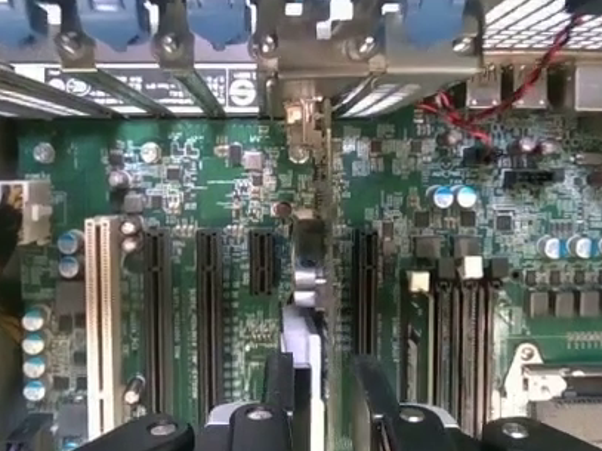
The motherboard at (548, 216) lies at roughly 24cm from the camera.
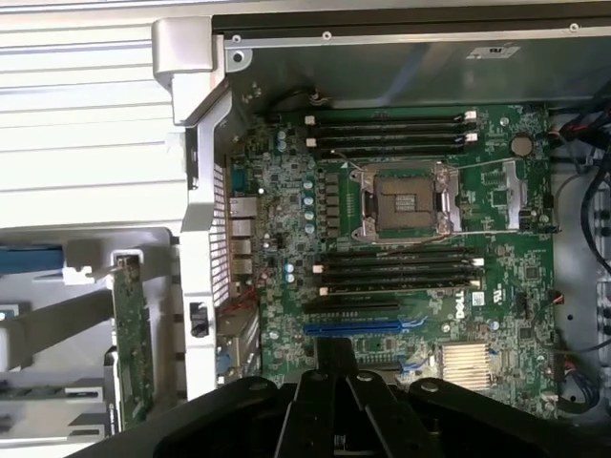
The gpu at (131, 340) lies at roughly 32cm from the camera.
